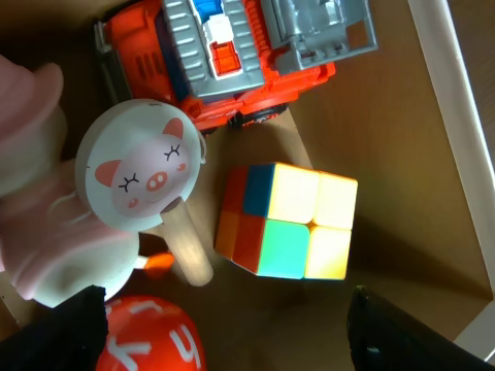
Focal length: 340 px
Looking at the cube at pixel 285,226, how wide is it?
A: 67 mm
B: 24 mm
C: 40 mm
A
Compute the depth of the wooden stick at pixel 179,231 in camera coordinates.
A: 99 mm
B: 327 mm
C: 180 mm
C
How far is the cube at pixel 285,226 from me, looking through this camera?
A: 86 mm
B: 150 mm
B
